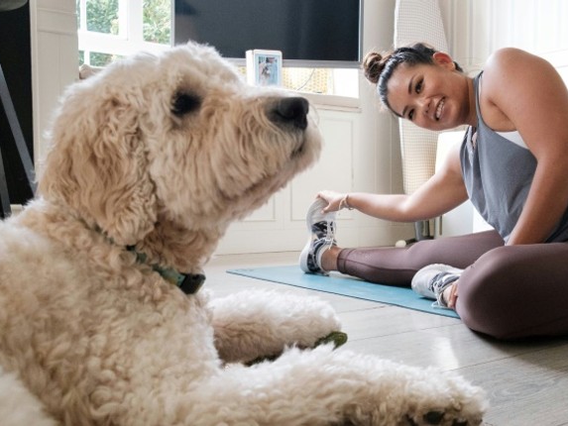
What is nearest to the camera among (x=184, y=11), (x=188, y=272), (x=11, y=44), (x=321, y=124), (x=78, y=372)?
(x=78, y=372)

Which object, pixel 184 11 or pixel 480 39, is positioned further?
pixel 480 39

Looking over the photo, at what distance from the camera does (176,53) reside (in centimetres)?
110

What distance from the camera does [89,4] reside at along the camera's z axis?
393cm

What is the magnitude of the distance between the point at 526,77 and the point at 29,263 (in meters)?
1.49

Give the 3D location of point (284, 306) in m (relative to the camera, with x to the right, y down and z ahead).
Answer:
(0.00, 0.21, 1.40)

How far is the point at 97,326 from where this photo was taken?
0.94 metres

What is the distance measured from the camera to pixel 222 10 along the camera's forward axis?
3.91 metres

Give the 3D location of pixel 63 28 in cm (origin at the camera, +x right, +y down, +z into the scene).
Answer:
(-106, -89, 300)

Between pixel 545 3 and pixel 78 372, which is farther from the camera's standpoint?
pixel 545 3

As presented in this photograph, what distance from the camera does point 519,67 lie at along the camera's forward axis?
6.00ft

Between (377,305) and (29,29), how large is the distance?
6.95 ft

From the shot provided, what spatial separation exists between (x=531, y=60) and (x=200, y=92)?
1.22m

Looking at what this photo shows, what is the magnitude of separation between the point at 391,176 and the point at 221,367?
403 centimetres

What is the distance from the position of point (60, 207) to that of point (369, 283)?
74.3 inches

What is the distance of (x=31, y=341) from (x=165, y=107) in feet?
1.38

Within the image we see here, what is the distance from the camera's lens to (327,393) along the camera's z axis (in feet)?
2.91

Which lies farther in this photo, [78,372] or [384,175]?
[384,175]

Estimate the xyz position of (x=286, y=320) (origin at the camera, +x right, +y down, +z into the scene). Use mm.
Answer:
(7, 239, 1359)

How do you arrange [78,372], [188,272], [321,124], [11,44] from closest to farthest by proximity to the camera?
[78,372] → [188,272] → [11,44] → [321,124]

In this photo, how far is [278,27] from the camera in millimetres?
4116

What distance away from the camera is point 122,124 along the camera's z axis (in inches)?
39.9

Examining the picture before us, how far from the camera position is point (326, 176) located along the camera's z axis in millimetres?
4634
